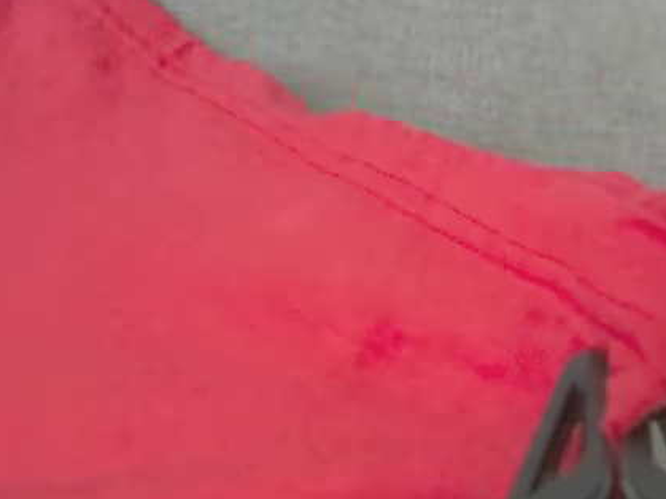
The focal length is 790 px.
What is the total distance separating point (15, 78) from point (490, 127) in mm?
155

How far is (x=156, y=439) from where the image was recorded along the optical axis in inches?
9.65

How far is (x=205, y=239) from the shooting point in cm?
26.0

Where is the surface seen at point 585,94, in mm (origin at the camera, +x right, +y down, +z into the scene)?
(80, -52, 249)

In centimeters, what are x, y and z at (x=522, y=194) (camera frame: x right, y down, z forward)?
(5.3, -1.7, 22.5)

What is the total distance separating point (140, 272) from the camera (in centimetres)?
26.4

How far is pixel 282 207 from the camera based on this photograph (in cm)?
25.5

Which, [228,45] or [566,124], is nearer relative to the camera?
[566,124]

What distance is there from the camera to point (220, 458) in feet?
0.777

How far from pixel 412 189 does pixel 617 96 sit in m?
0.074

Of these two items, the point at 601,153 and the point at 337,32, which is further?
the point at 337,32

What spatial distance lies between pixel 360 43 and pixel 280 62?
26 mm

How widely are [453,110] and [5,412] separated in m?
0.159

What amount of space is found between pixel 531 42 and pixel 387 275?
96 mm

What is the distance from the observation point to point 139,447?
0.245 m

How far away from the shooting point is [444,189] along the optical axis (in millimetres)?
238

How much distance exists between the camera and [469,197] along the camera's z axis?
0.766 feet

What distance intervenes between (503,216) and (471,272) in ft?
0.061

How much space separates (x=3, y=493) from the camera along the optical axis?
0.249 meters

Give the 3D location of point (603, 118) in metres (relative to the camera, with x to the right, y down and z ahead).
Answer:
(0.084, -0.044, 0.244)
